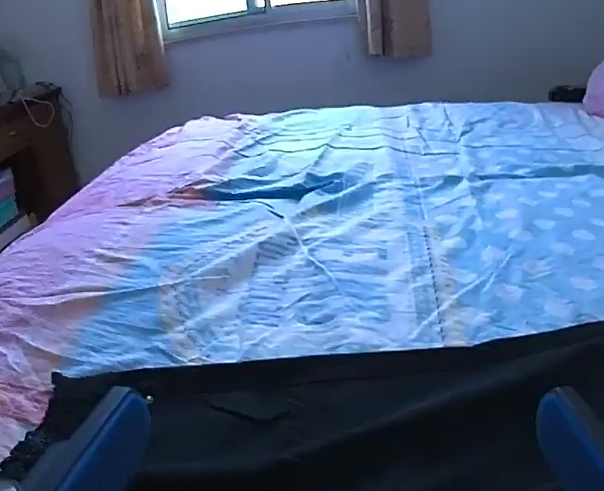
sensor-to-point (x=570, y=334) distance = 376 mm
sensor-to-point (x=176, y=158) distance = 1062 mm
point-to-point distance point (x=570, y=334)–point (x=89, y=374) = 450 mm
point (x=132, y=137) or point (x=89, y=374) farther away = point (x=132, y=137)
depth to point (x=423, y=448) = 295 mm
